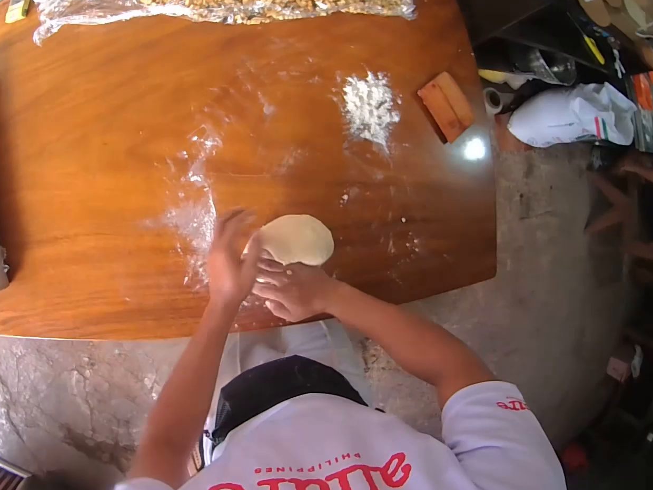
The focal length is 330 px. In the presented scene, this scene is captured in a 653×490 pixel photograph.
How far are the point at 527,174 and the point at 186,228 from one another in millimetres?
1893

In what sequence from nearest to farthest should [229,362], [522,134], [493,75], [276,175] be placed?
[276,175], [229,362], [493,75], [522,134]

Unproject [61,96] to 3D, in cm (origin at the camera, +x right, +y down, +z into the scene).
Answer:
(-52.0, -29.8, 43.8)

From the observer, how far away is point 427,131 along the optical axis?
65.2cm

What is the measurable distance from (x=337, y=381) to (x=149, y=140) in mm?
569

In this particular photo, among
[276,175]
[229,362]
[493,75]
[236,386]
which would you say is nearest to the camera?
[236,386]

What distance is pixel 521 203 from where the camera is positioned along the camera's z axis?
1696 mm

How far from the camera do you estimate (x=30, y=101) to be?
414mm

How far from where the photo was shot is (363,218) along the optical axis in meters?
0.644

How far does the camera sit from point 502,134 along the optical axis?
1.599m

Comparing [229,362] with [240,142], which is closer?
[240,142]

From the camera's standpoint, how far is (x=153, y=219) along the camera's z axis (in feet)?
1.779

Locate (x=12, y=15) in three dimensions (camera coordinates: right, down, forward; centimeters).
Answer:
(-68.9, -53.0, 32.3)

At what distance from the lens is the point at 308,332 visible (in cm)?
75.6

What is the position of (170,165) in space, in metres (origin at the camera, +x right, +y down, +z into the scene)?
(-0.283, -0.145, 0.534)

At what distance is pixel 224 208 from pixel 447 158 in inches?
19.05

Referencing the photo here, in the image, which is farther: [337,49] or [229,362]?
[229,362]

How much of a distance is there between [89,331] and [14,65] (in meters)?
0.639

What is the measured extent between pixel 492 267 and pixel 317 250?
50.8 centimetres

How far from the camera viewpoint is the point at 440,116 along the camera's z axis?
63.6cm

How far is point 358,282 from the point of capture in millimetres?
665

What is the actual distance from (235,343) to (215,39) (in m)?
0.735
